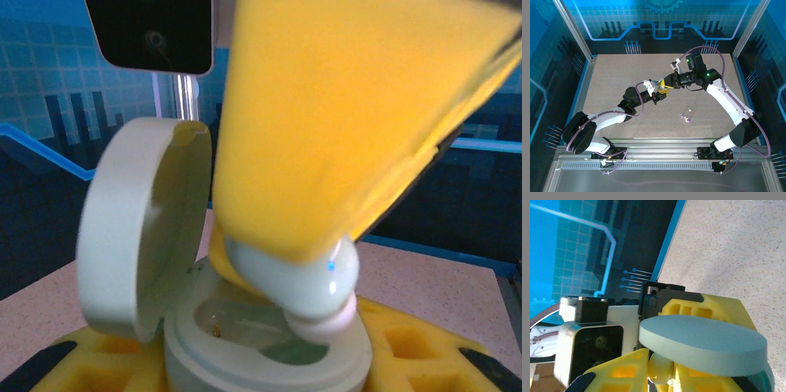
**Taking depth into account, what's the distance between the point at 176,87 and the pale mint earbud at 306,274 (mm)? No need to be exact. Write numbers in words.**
seven hundred eighty-four millimetres

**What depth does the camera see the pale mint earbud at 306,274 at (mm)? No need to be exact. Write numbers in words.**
forty-three millimetres

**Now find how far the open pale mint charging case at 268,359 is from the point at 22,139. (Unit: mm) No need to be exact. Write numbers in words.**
five hundred eighty-six millimetres

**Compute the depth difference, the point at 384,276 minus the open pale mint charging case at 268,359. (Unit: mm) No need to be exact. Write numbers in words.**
four hundred eighty-nine millimetres

